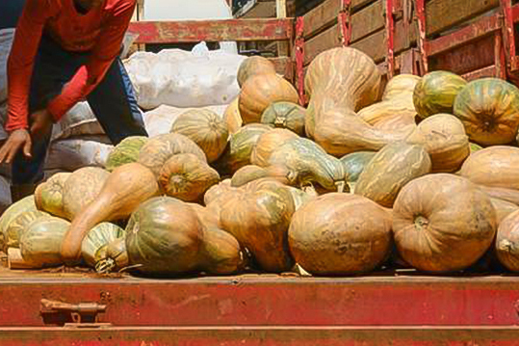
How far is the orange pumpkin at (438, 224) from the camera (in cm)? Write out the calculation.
Edges: (391, 223), (497, 223)
True size ≈ 29.8 cm
Size in pixels = 497 - 391 = 106 px
Focal length ≈ 1320 px
Depth = focal length × true size / size in pixels = 1320 × 29.8 / 106 = 371.1 cm
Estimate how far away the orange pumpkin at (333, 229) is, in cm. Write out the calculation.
Edges: (287, 234), (392, 234)
True size ≈ 29.4 cm
Size in pixels = 392 - 287 = 105 px
Depth = focal length × true size / size in pixels = 1320 × 29.4 / 105 = 369.6 cm
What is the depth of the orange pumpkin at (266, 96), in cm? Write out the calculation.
Edges: (240, 115), (296, 89)
True size ≈ 29.2 cm
Size in pixels = √((296 - 240)² + (115 - 89)²) = 62 px
Depth = focal length × true size / size in pixels = 1320 × 29.2 / 62 = 621.7 cm
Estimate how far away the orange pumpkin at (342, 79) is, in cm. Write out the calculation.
Edges: (303, 79), (382, 79)
True size ≈ 34.3 cm
Size in pixels = 382 - 303 = 79 px
Depth = focal length × true size / size in pixels = 1320 × 34.3 / 79 = 573.1 cm
